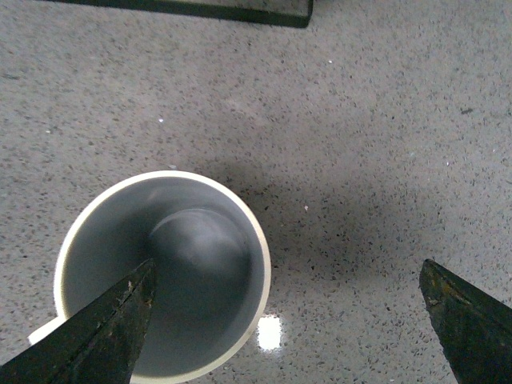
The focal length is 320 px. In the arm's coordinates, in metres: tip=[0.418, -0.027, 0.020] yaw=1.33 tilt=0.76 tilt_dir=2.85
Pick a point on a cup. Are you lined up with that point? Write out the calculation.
Cup: at (177, 218)
Going straight down, the gripper lands at: (272, 268)
Offset right in the picture ≈ -0.056 m
Offset up in the picture ≈ 0.034 m
Picture right, in the arm's axes = (cos(yaw), sin(yaw)) = (cos(1.33), sin(1.33)) = (0.238, 0.971)
Picture up, in the arm's axes = (-sin(yaw), cos(yaw)) = (-0.971, 0.238)
Move = offset right * picture right + offset up * picture up = -0.056 * (0.238, 0.971) + 0.034 * (-0.971, 0.238) = (-0.046, -0.046) m
New position = tip + move = (0.418, -0.027) + (-0.046, -0.046) = (0.372, -0.073) m
Length of the move = sqrt((-0.046)^2 + (-0.046)^2) = 0.065 m
Lined up (within 0.02 m)? 0.065 >= 0.02, so no
